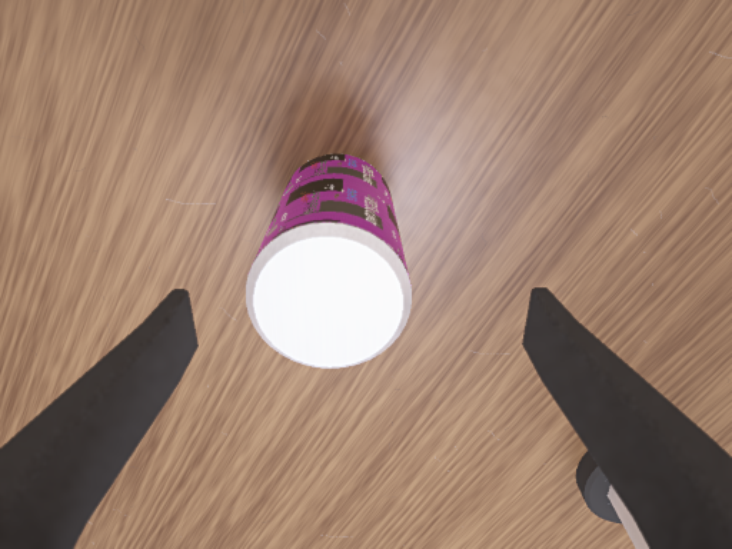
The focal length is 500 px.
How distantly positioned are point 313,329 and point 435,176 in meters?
0.141

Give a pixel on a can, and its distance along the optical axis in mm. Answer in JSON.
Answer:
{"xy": [330, 268], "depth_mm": 186}

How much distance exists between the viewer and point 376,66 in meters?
0.268

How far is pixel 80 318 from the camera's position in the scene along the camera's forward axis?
33.4cm

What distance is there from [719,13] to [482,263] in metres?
0.181

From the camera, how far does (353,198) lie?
0.704ft

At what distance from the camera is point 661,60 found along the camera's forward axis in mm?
270

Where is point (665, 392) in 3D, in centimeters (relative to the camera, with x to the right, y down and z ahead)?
(22.5, 8.9, 37.3)

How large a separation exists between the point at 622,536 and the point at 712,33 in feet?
1.344

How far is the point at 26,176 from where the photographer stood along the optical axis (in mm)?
291

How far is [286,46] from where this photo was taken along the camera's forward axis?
26.3cm

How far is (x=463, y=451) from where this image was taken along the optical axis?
395 mm

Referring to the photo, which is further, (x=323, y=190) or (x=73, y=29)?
(x=73, y=29)

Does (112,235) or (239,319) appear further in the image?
(239,319)

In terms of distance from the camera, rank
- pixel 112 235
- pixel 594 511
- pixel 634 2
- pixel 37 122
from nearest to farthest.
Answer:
1. pixel 634 2
2. pixel 37 122
3. pixel 112 235
4. pixel 594 511

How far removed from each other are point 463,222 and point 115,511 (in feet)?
1.227

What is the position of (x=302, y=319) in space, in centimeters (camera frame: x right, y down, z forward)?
(-2.5, 1.8, 19.6)

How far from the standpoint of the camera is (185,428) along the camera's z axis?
379mm
